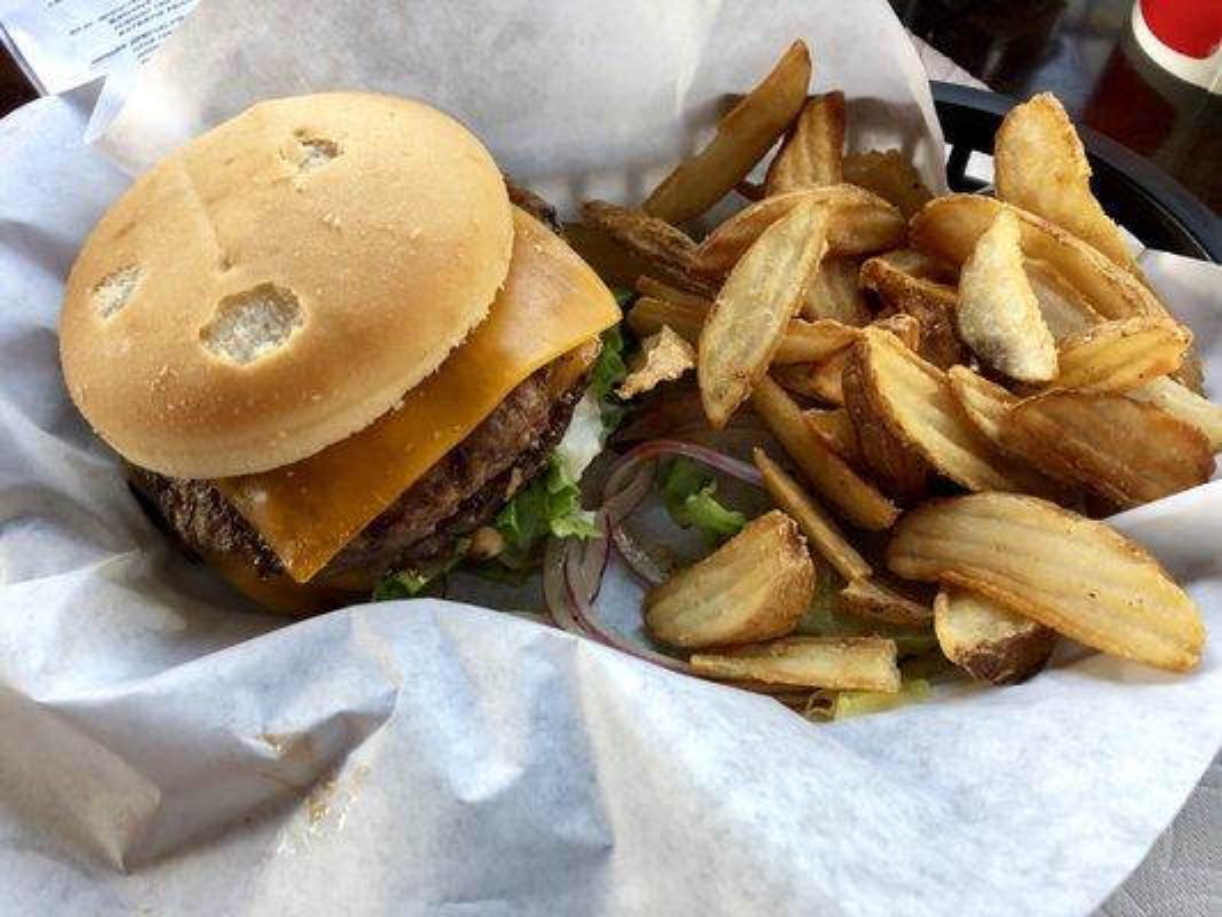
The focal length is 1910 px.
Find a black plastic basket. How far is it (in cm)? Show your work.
Pixel: (1108, 166)
Endpoints: (934, 104), (1220, 237)
Span in pixels = √((1220 − 934)² + (237 − 104)²) = 315 px
Real span ≈ 8.8 cm
Depth = focal length × real span ÷ span in pixels = 1910 × 8.8 ÷ 315 = 53.4 cm
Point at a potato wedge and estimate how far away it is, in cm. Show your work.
Pixel: (1053, 574)
Endpoints: (904, 516), (1204, 633)
Span in pixels = √((1204 − 904)² + (633 − 516)²) = 322 px
Real span ≈ 7.3 cm
Depth = focal length × real span ÷ span in pixels = 1910 × 7.3 ÷ 322 = 43.3 cm
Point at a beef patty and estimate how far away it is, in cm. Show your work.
Pixel: (416, 507)
Endpoints: (186, 544), (562, 434)
Span in pixels = √((562 − 186)² + (544 − 434)²) = 392 px
Real span ≈ 9.3 cm
Depth = focal length × real span ÷ span in pixels = 1910 × 9.3 ÷ 392 = 45.3 cm
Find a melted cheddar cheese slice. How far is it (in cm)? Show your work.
Pixel: (429, 411)
Endpoints: (269, 544), (590, 269)
Span in pixels = √((590 − 269)² + (544 − 269)²) = 423 px
Real span ≈ 9.7 cm
Depth = focal length × real span ÷ span in pixels = 1910 × 9.7 ÷ 423 = 43.8 cm
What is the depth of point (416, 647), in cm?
40.9
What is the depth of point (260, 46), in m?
0.491
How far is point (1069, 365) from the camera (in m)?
0.454
